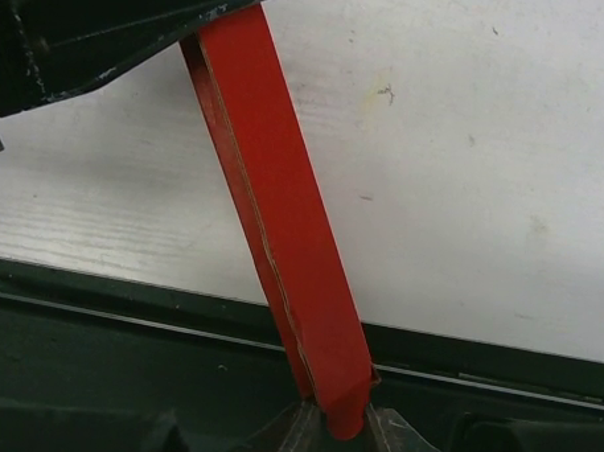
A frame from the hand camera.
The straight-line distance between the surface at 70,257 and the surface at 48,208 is 0.02 m.
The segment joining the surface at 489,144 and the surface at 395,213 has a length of 0.05 m.
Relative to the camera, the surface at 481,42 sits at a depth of 0.23 m.
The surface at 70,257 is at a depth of 0.22 m.
